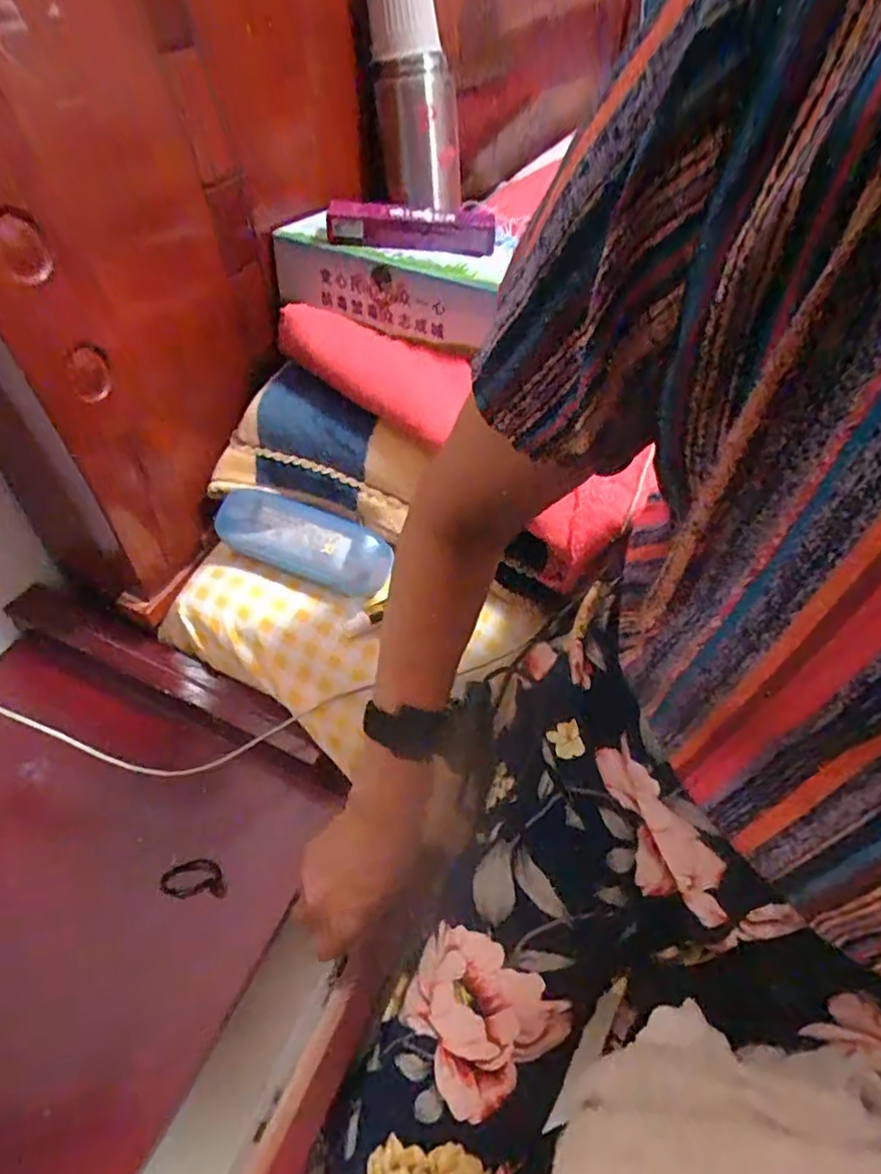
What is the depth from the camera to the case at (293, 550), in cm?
56.2
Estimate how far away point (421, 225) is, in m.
0.52
